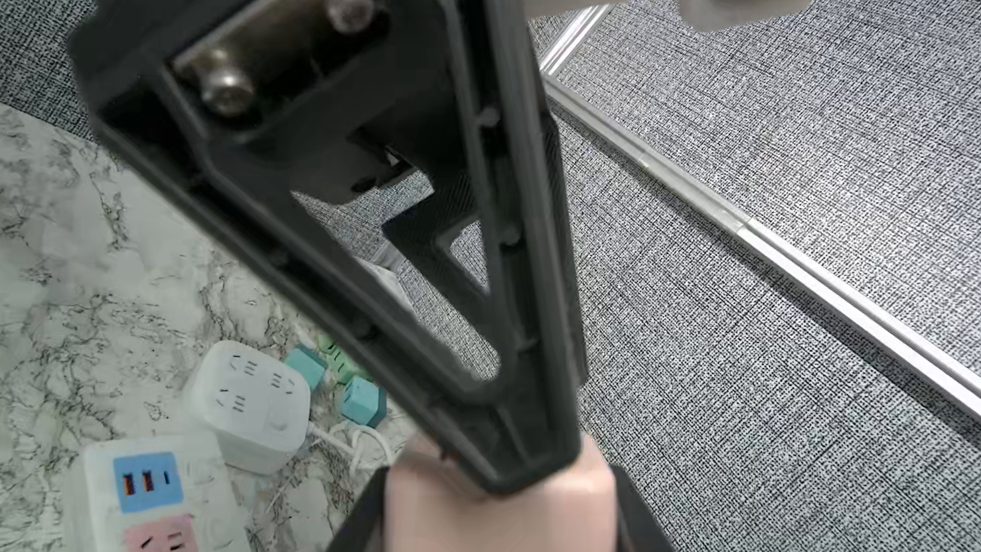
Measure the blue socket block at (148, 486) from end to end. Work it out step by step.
Actual size ≈ 3.3 cm
Opposite edges: (142, 455), (153, 507)
Size in the image = sqrt((153 - 142)^2 + (507 - 455)^2) = 53 px
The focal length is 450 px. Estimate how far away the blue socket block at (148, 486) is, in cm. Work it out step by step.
Depth = focal length * actual size / size in the image = 450 * 3.3 / 53 = 28.0 cm
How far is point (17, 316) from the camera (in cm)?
33.3
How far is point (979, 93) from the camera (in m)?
0.512
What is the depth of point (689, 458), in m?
0.546
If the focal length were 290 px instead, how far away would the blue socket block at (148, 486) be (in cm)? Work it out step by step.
Depth = focal length * actual size / size in the image = 290 * 3.3 / 53 = 18.1 cm
